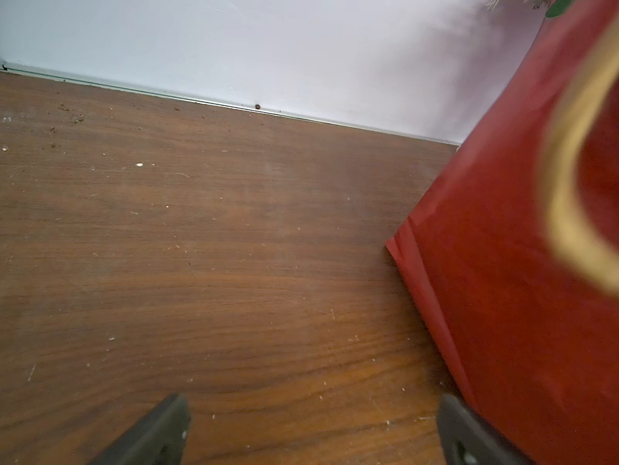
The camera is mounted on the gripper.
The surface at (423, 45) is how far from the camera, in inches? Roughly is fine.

17 in or so.

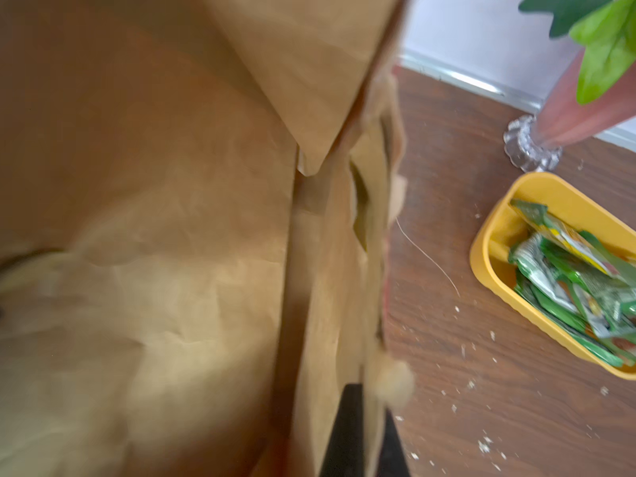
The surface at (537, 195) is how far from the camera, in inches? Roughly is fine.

13 in or so.

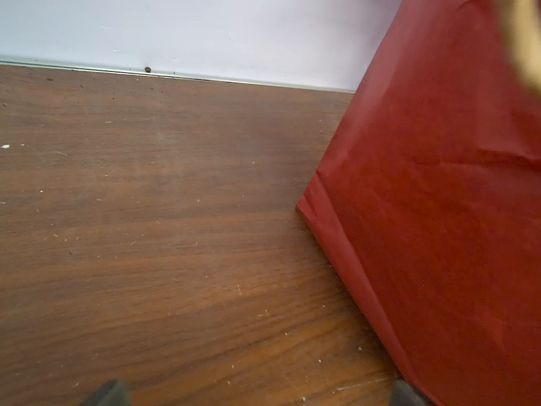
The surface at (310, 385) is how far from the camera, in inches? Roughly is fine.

7 in or so.

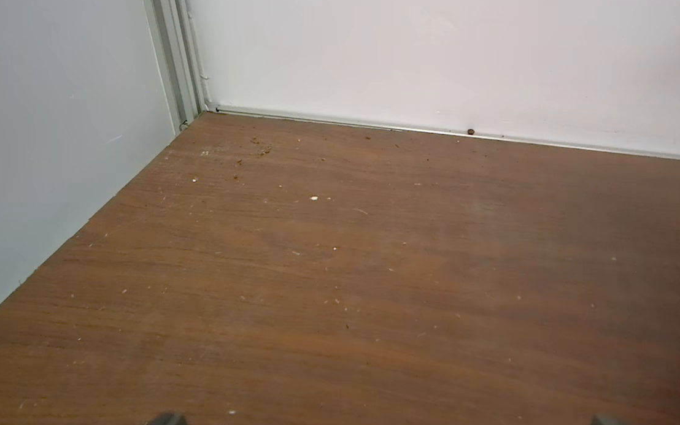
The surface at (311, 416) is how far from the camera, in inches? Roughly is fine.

8 in or so.

